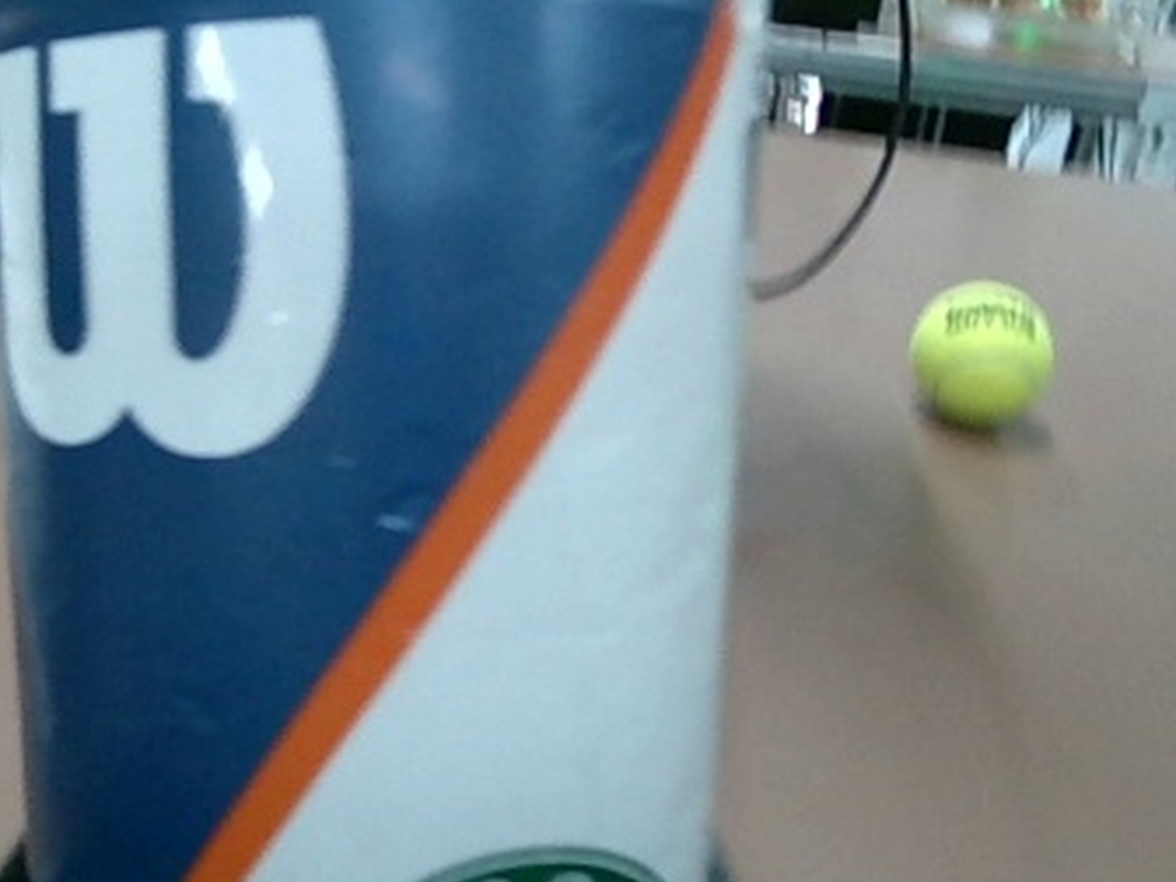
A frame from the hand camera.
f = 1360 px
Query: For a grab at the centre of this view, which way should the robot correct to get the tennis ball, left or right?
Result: Right
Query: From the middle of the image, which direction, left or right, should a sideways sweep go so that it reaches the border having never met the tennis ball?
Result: Left
